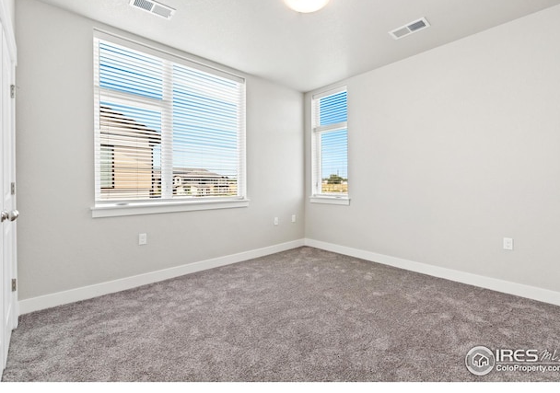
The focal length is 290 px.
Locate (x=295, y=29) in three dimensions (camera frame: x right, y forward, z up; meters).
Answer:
(0.15, 2.82, 1.65)

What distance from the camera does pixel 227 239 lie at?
12.4 ft

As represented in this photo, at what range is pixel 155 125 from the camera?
3160 mm

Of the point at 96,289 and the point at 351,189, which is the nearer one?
the point at 96,289

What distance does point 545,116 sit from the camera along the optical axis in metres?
2.49

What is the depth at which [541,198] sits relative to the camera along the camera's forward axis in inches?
99.8

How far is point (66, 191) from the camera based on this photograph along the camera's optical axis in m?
2.56

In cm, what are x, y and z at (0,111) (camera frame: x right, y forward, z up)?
(-156, 162, 47)

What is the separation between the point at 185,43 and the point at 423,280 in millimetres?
3635

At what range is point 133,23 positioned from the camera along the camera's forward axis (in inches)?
107

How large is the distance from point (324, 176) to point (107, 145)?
3014 mm

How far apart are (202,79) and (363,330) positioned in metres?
3.25

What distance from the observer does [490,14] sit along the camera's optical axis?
8.34 feet

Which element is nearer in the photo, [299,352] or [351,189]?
[299,352]

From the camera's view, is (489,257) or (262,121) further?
(262,121)

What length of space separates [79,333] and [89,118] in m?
1.85

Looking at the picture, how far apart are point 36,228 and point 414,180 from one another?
3.82 metres

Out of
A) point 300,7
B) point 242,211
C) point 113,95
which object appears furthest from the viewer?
point 242,211

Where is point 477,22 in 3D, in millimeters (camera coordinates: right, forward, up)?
(1864, 2670, 1641)

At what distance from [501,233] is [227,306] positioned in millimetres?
2711

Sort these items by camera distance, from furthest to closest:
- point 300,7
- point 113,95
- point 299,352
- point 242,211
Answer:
point 242,211
point 113,95
point 300,7
point 299,352

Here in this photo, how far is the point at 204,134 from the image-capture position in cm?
361

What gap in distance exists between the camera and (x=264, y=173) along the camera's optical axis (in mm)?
4226
